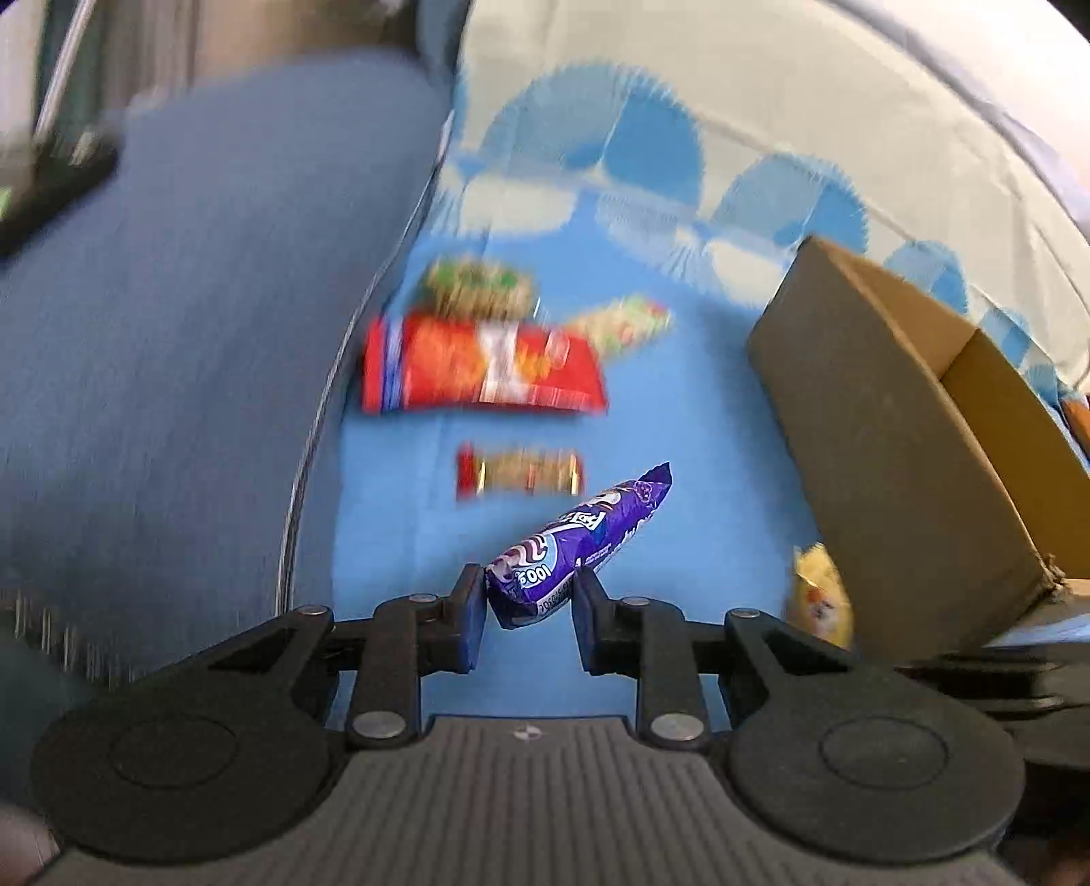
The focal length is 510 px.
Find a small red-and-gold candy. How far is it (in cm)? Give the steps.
Location: (522, 471)
Edge pixels: (456, 471), (584, 471)
Span in pixels = 584 - 456 = 128 px
True span: about 7.0 cm
Depth = focal length * true span / span in pixels = 510 * 7.0 / 128 = 27.9 cm
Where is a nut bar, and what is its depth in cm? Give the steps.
Location: (477, 287)
Edge pixels: (418, 282), (537, 299)
Span in pixels = sqrt((537 - 418)^2 + (299 - 282)^2) = 120 px
True span: about 8.4 cm
Depth = focal length * true span / span in pixels = 510 * 8.4 / 120 = 35.7 cm
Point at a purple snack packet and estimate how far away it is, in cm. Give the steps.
Location: (580, 546)
Edge pixels: (565, 513), (598, 566)
Span in pixels = sqrt((598 - 565)^2 + (566 - 513)^2) = 62 px
True span: about 2.0 cm
Depth = focal length * true span / span in pixels = 510 * 2.0 / 62 = 16.5 cm
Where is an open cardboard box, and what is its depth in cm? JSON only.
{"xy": [920, 423], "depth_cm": 21.9}
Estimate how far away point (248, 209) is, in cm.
14.1
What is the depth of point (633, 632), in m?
0.101
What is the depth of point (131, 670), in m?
0.077
